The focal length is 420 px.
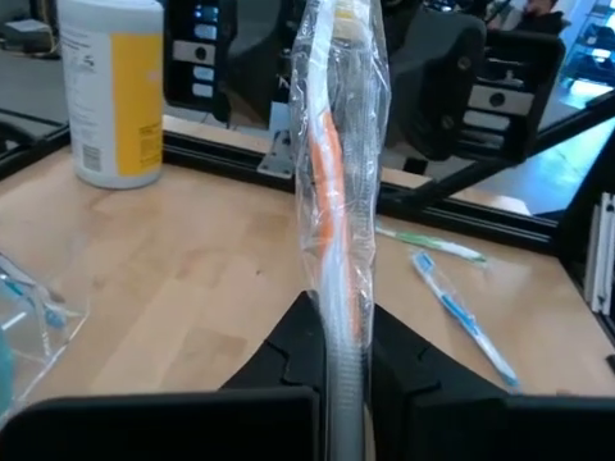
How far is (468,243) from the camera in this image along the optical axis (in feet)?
1.850

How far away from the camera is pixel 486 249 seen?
562 mm

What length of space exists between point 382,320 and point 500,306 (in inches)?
16.81

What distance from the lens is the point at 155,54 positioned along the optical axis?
1.497ft

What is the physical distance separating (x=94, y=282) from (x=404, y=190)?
16.45 inches

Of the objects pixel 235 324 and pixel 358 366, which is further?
pixel 235 324

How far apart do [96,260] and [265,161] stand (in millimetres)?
283

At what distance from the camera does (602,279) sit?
50.2 centimetres

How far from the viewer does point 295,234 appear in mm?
500

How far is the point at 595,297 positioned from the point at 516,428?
0.563m

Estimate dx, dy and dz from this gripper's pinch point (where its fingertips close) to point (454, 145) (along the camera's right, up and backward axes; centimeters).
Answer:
(5.7, 5.7, -7.3)

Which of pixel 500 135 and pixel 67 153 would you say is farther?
pixel 67 153

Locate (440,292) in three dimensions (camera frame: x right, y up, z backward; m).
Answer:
(0.144, -0.068, -0.455)

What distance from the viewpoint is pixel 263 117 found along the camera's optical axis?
0.188 metres

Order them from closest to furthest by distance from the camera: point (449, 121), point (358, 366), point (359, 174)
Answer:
point (358, 366) < point (359, 174) < point (449, 121)

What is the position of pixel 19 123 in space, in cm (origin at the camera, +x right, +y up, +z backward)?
(-177.2, 65.8, -248.4)

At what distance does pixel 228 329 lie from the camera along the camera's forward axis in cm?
35.8

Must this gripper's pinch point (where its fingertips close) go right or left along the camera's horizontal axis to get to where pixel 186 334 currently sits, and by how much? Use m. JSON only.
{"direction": "left", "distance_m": 0.109}

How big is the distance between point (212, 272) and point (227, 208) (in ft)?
0.417

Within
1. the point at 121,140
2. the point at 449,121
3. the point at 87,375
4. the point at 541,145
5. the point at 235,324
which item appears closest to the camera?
the point at 449,121

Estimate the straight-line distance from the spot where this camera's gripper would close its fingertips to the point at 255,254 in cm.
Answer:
35.0

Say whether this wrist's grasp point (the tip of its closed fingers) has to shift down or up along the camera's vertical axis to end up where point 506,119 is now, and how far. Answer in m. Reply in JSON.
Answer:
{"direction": "up", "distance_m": 0.070}

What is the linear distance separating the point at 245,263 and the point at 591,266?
41.9cm

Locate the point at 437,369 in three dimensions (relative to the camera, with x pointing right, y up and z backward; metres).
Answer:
(0.020, -0.022, -0.065)

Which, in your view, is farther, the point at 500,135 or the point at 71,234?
the point at 71,234

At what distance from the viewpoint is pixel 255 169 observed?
58.7 cm

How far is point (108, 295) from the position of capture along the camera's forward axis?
36.3cm
